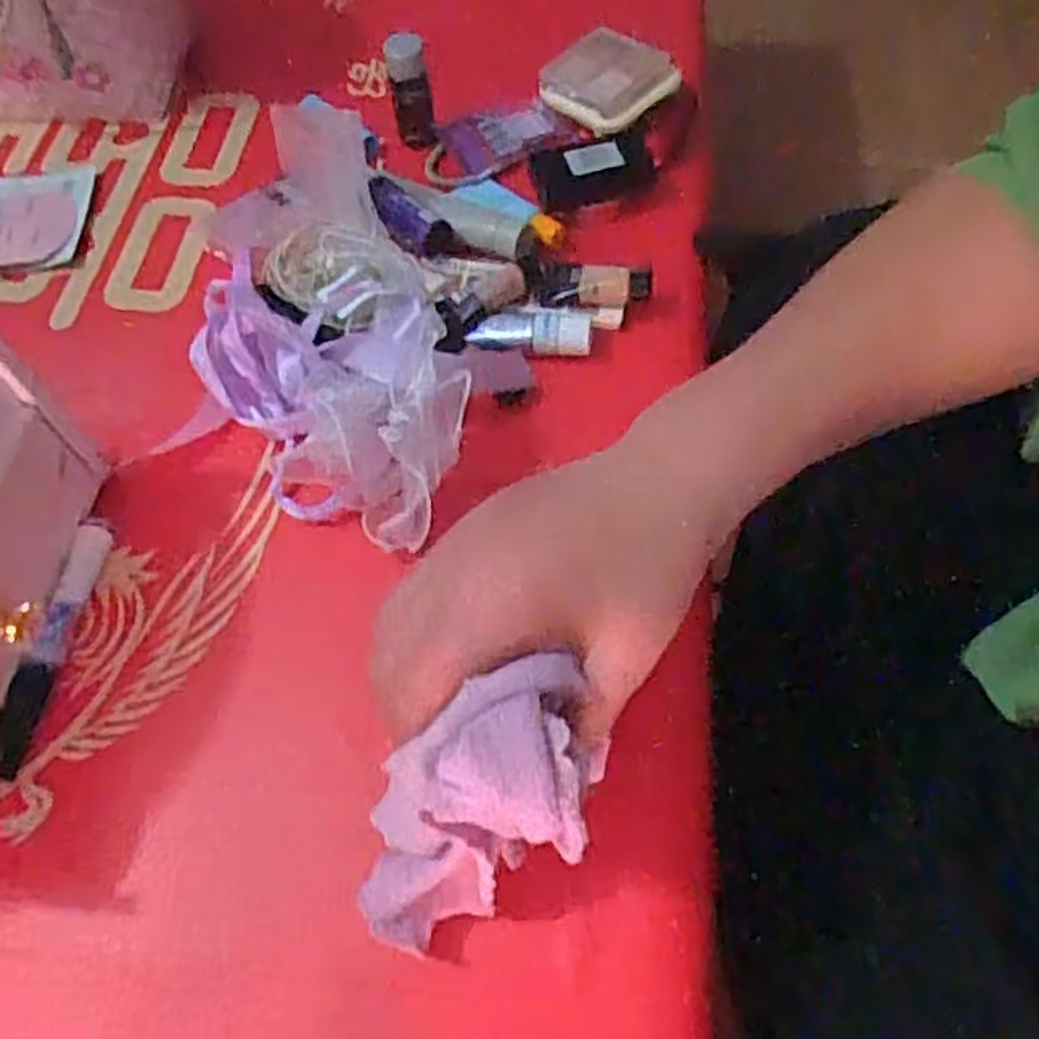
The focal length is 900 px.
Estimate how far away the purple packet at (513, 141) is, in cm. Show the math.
Edges: (447, 157), (565, 118)
Physical size ≈ 7.8 cm
Apparent size = sqrt((565 - 447)^2 + (157 - 118)^2) = 124 px
Depth = focal length * physical size / apparent size = 900 * 7.8 / 124 = 56.6 cm
